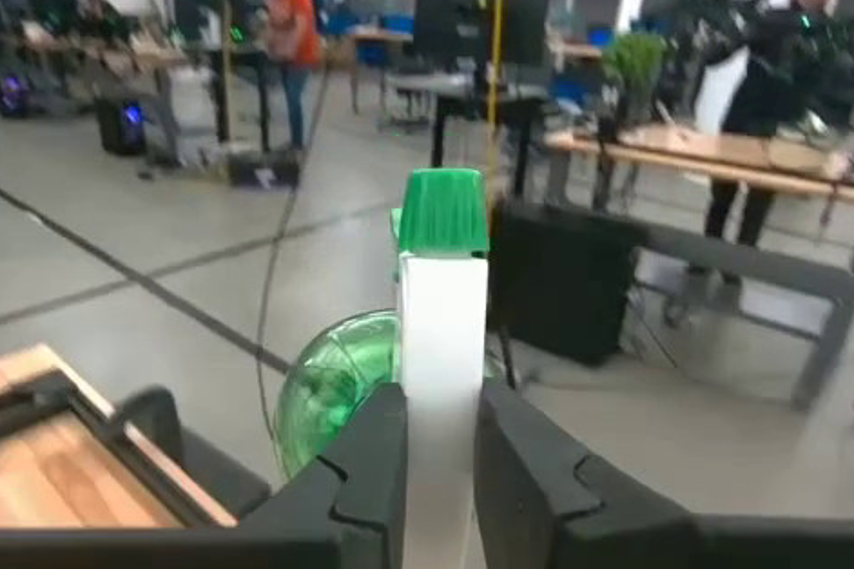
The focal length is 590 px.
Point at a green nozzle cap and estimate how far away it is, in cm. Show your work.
Pixel: (443, 214)
Edge pixels: (442, 169), (442, 256)
Size in pixels = 256 - 169 = 87 px
Physical size: about 1.5 cm
Distance from the camera = focal length * physical size / size in pixels = 590 * 1.5 / 87 = 10.2 cm
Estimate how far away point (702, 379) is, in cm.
238.4
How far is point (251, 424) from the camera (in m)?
2.096
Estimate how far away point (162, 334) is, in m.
2.621
